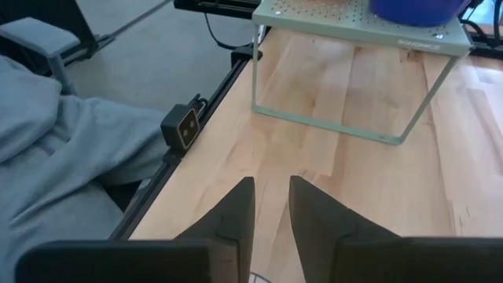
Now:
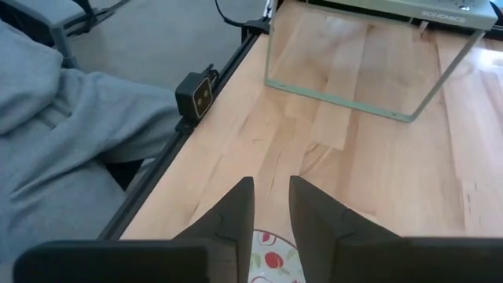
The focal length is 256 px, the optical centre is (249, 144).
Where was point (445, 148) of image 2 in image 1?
[434, 170]
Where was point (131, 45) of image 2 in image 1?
[131, 68]
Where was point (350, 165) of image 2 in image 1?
[337, 192]
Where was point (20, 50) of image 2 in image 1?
[17, 83]
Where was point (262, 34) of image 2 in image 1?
[250, 60]
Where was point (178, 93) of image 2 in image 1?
[163, 126]
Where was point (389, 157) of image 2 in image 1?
[378, 182]
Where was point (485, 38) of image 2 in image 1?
[471, 55]
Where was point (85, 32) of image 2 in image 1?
[87, 58]
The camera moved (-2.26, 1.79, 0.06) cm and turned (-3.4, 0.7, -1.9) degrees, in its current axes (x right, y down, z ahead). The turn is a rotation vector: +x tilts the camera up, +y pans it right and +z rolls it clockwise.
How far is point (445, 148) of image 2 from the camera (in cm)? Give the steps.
Same point in image 1: (434, 170)
Lens distortion: small
Corrected for the turn = (434, 170) rotated by (3.4, -0.7, 1.9) degrees = (428, 161)
Disparity in x = 428 - 445 = -17 px
Pixels from centre = 428 - 249 = 179 px
Depth = (focal length * move right - pixels from centre * move ahead) / disparity = (256 * (-2.26) - 179 * 0.06) / (-17) = (-578.56 - 10.74) / (-17) = -589.3 / (-17) = 34.7 cm
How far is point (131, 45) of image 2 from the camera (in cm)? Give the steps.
Same point in image 1: (131, 68)
Lens distortion: small
Corrected for the turn = (131, 68) rotated by (3.4, -0.7, 1.9) degrees = (128, 47)
Disparity in x = 128 - 131 = -3 px, too small to triangulate
Depth: about 202.1 cm
